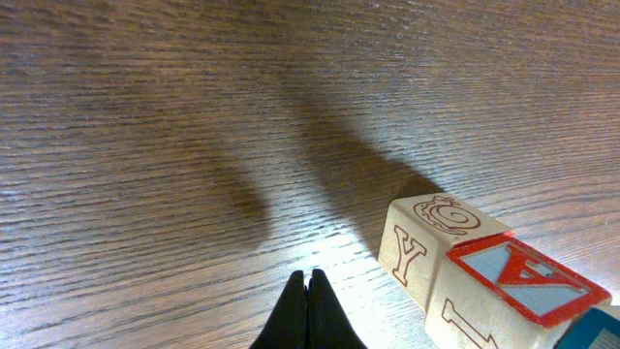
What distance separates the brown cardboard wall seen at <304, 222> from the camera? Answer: This photo doesn't show any brown cardboard wall.
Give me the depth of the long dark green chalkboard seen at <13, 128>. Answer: No long dark green chalkboard in view, so I can't say.
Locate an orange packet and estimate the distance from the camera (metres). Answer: I can't see the orange packet here.
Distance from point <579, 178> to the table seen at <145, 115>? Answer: Around 0.211 m, point to point.
